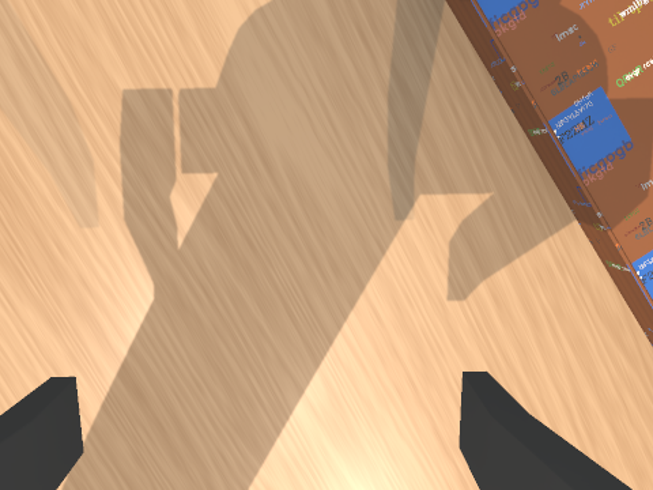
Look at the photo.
Q1. What depth would a depth sensor at the camera report for the spot at (89, 372)? I need it in mm. Reply in plain English.
A1. The estimated depth of the spot at (89, 372) from the camera is 176 mm.

Q2. From the viewpoint of this shot, is the spot at (354, 260) under 100 mm away?
A2. no

Q3. How far is the spot at (294, 121) from the spot at (354, 260)? I need it in mm. Reply in plain English.
A3. The real-world distance between the spot at (294, 121) and the spot at (354, 260) is approximately 49 mm.

Q4. What's the distance from my viewpoint to the spot at (17, 66)? I need it in mm. Reply in plain English.
A4. The image puts the spot at (17, 66) at a depth of 160 mm.

Q5. Give an estimate of the distance between the spot at (17, 66) and the spot at (484, 143). I need it in mm. Reply in plain English.
A5. The spot at (17, 66) and the spot at (484, 143) sit about 148 mm from each other.

